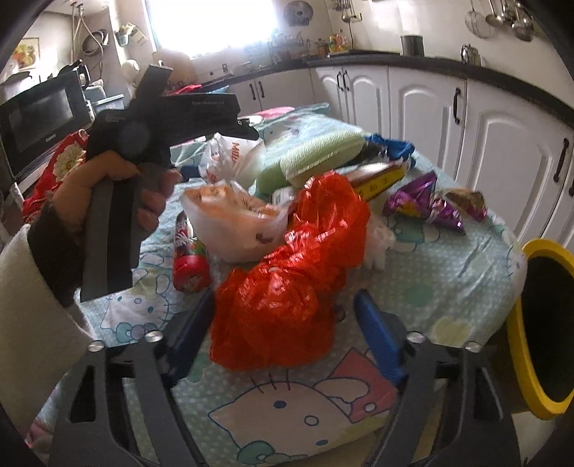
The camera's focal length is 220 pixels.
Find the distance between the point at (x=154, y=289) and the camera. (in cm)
18.0
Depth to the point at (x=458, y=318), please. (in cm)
10.8
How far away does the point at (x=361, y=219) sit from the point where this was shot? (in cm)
12.2
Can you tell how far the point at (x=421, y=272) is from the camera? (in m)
0.143
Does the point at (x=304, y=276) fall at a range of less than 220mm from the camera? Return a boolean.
true
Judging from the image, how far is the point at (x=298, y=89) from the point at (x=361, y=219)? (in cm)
160.9
